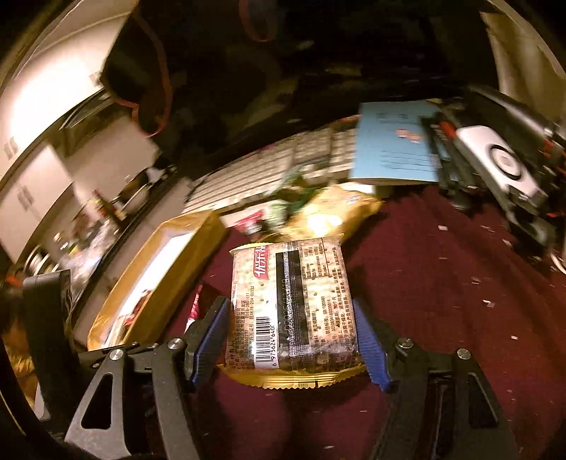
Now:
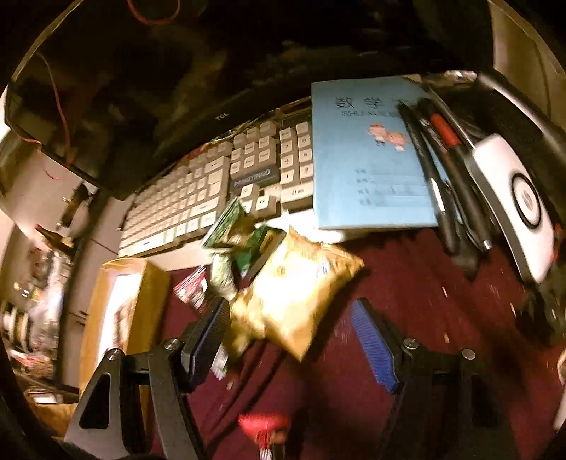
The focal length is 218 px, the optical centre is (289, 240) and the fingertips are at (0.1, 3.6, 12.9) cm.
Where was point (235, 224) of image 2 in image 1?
[294, 182]
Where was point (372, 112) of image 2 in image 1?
[400, 121]
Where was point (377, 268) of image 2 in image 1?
[393, 213]
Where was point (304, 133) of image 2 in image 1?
[352, 135]
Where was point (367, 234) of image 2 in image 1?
[389, 195]
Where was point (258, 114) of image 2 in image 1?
[320, 123]
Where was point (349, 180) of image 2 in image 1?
[376, 155]
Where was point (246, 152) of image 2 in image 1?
[308, 146]
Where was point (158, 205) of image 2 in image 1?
[228, 180]
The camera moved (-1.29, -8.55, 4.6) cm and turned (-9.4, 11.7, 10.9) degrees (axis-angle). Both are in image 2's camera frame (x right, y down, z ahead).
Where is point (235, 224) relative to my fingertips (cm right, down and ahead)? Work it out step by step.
In image 1: (294, 182)
Lens distortion: small
Corrected for the turn = (294, 182) rotated by (9.4, -11.7, -10.9) degrees = (232, 144)
Shift in y = 144 - 224 = -80 px
Pixels from centre = 144 - 240 = -96 px
Depth = (focal length * move down - pixels from centre * move ahead) / shift = (218 * (-8.55) - (-96) * 4.6) / (-80) = (-1863.9 - (-441.6)) / (-80) = -1422.3 / (-80) = 17.8 cm
Right of the camera = (x - centre x) * depth / focal length = (235 - 289) * 17.8 / 218 = -4.4 cm
Down from the camera = (y - centre y) * depth / focal length = (224 - 240) * 17.8 / 218 = -1.3 cm
From the fingertips = (right, down, depth) - fingertips = (-4.4, -1.3, 17.8) - (0.1, 3.6, 12.9) = (-4.5, -4.9, 4.9) cm
Is that point where the fingertips would close? no
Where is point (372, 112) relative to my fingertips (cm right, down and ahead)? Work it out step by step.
In image 1: (400, 121)
Lens distortion: too large to triangulate
Estimated depth ≈ 15.6 cm
Right of the camera ≈ 7.3 cm
Down from the camera ≈ -11.2 cm
From the fingertips = (right, down, depth) - fingertips = (7.3, -11.2, 15.6) - (0.1, 3.6, 12.9) = (7.2, -14.8, 2.7) cm
Is that point where the fingertips would close? no
